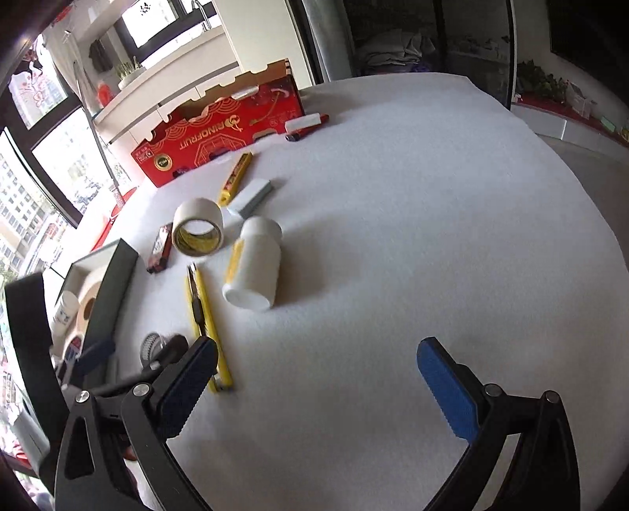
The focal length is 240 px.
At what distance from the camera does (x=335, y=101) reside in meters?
0.350

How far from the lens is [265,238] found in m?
0.162

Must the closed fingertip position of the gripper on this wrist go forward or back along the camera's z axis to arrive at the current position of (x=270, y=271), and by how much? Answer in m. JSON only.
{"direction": "forward", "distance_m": 0.025}

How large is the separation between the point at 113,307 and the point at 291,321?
21.7 cm

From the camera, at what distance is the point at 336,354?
5.43 inches

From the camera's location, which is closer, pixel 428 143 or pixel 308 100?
pixel 428 143

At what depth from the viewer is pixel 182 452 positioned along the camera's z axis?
0.383ft

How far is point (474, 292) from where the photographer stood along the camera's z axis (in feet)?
0.441

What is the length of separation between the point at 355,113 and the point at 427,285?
28.9cm

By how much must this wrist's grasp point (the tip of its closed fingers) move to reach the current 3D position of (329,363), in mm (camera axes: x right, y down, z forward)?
(6, 19, 7)

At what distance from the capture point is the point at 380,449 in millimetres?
101

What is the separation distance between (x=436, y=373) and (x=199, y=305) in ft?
0.547

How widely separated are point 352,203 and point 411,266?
0.257 ft

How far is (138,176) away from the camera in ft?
4.149

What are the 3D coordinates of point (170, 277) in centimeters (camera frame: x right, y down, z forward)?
(-14.8, 0.9, 21.1)

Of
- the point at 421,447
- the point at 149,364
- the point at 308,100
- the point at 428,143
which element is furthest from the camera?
the point at 308,100

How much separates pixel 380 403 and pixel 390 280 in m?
0.079

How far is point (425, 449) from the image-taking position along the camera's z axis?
0.094 m

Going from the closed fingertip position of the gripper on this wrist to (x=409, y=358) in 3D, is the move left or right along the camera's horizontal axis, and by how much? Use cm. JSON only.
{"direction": "right", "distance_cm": 5.2}

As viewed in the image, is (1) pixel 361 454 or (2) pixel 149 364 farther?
(2) pixel 149 364

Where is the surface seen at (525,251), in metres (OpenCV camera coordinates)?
(0.161, -0.013, 0.136)

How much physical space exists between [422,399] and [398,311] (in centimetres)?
5.6

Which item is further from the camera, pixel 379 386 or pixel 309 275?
pixel 309 275

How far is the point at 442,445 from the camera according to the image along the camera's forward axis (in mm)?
93

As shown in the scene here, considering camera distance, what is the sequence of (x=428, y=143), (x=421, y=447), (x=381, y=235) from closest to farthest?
(x=421, y=447) → (x=381, y=235) → (x=428, y=143)

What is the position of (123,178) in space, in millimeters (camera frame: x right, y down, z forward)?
(-1422, -663, 1260)

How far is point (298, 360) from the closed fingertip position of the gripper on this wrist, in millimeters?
26
